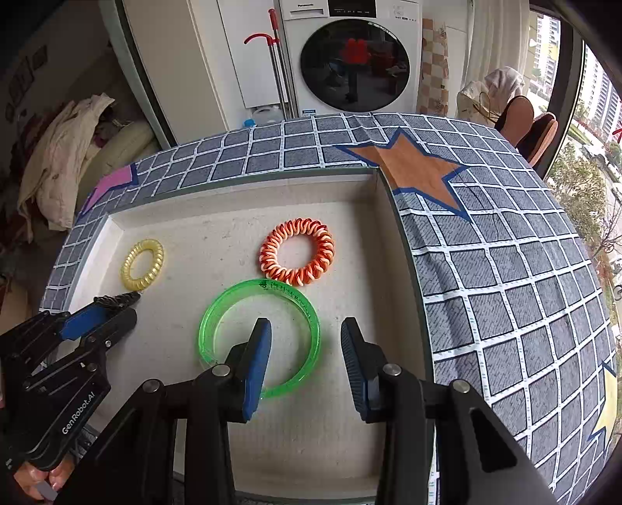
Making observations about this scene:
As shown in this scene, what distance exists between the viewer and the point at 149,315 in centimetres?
16.0

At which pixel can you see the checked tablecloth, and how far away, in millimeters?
(505, 272), 145 millimeters

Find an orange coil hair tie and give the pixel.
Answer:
(297, 257)

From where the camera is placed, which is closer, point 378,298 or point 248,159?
point 378,298

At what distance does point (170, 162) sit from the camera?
29.3 cm

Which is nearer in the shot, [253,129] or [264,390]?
[264,390]

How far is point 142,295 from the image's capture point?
17.1 cm

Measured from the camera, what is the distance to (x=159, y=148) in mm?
900

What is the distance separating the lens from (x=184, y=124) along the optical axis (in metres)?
0.782

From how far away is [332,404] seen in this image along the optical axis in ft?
0.388

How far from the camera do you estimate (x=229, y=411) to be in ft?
0.200

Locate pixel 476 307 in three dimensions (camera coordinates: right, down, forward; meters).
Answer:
(0.120, 0.029, 0.134)

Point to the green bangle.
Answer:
(313, 330)

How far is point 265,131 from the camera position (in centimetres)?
28.9

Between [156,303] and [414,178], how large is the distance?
0.261 m

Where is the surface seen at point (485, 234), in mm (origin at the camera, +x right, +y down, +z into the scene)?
(159, -27, 165)

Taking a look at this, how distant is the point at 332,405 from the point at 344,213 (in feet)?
0.466

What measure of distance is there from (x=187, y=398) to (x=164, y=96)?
3.479 feet

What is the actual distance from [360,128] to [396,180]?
111mm
